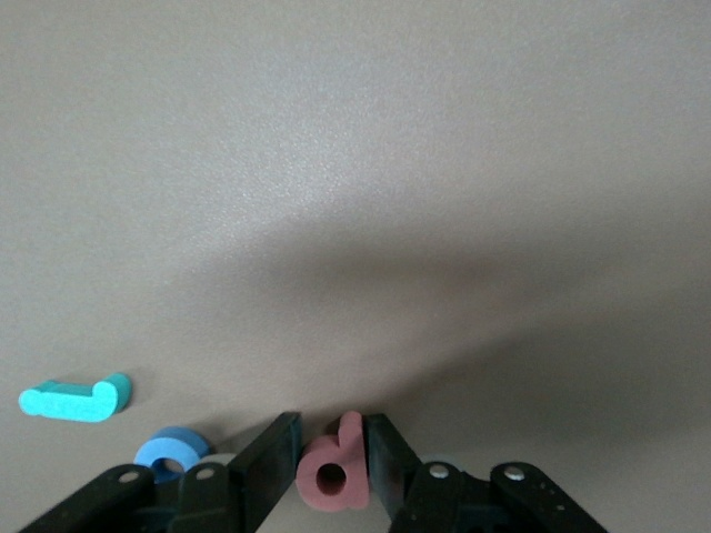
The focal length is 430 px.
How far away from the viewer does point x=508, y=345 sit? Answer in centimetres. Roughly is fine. 15 centimetres, roughly.
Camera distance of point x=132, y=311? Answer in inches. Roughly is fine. Roughly 6 inches from the viewpoint.
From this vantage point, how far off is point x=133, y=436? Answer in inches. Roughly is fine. That's 6 inches.
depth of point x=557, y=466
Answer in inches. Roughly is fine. The camera is 6 inches from point x=557, y=466.
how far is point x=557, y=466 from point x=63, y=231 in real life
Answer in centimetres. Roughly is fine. Approximately 19 centimetres.
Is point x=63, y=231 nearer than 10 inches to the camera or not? Yes
